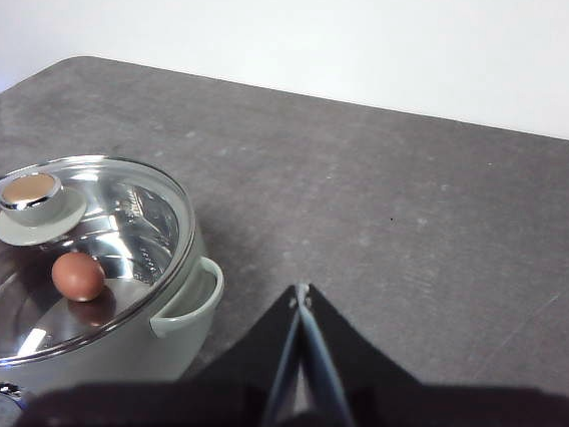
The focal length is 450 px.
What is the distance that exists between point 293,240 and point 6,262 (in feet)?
1.012

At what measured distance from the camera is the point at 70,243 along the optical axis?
496 millimetres

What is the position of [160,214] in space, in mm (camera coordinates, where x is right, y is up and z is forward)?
(-127, 0, 471)

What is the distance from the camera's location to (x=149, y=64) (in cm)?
98.1

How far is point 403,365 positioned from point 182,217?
0.846 ft

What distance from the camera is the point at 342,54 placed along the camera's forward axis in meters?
0.798

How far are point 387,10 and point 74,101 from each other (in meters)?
0.592

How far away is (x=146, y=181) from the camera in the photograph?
1.524 ft

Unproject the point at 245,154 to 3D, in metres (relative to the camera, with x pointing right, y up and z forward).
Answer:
(-0.061, 0.094, 0.722)

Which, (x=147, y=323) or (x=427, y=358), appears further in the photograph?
(x=427, y=358)

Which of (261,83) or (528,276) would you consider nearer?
(528,276)

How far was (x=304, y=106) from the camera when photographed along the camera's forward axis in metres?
0.834

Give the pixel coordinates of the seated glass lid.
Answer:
(83,252)

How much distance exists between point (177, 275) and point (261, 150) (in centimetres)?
39.0

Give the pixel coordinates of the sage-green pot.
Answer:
(178, 300)

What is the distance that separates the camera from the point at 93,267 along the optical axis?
1.440 feet

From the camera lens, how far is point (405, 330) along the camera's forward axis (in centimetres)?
47.3

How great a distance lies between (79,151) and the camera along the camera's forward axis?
0.743 meters

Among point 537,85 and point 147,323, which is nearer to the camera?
point 147,323
